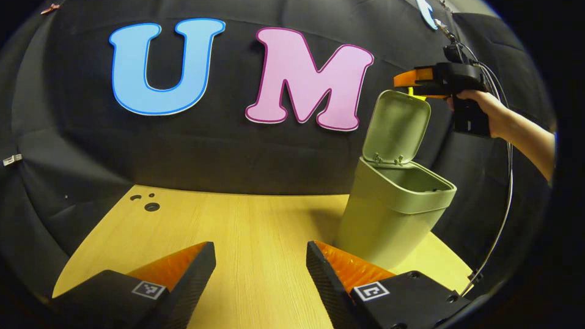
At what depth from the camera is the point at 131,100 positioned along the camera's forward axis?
1.126 ft

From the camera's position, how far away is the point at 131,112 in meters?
0.37

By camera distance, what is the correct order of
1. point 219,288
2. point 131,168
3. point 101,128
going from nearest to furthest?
1. point 219,288
2. point 101,128
3. point 131,168

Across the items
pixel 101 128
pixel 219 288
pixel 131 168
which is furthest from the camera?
pixel 131 168

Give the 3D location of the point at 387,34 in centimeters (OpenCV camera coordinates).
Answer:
(34.2, -47.4, 45.6)

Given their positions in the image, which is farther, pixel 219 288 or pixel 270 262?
pixel 270 262

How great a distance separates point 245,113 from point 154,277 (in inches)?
18.33

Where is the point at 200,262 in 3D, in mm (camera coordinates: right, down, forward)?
(-57, 75, 104)

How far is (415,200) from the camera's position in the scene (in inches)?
11.36

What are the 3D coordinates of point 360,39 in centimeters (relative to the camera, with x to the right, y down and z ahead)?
(22.4, -41.6, 45.1)

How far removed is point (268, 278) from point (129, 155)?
0.55m

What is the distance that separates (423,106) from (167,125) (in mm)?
683

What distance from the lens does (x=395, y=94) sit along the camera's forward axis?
382 mm

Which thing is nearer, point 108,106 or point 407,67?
point 108,106

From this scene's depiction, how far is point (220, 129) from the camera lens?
485 millimetres

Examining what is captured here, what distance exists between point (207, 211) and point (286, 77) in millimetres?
489

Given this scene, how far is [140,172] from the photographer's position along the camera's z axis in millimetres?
497

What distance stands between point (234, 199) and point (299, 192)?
0.23 meters

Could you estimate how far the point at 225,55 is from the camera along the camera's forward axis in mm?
386

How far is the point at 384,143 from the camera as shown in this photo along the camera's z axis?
17.21 inches

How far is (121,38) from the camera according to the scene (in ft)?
0.79

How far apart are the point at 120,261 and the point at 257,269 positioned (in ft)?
1.06

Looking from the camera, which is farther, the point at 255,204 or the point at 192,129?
the point at 255,204
